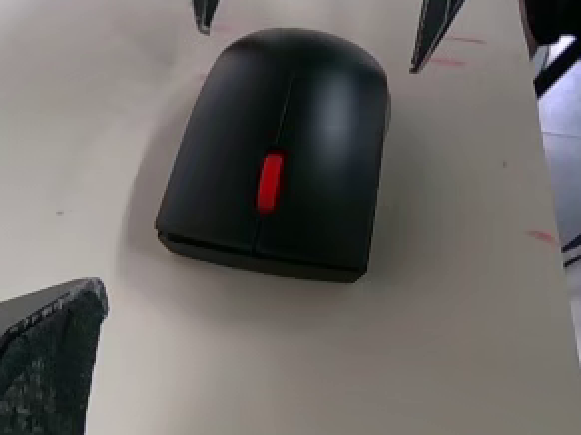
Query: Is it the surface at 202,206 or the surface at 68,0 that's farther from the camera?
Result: Ranking the surface at 202,206 and the surface at 68,0 by depth, the farther comes out as the surface at 68,0.
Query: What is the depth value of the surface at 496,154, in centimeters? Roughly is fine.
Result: The distance from the camera to the surface at 496,154 is 26 centimeters.
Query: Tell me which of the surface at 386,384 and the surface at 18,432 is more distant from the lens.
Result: Between the surface at 386,384 and the surface at 18,432, the greater distance from the camera belongs to the surface at 386,384.
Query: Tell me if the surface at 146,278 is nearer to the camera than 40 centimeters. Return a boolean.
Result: True
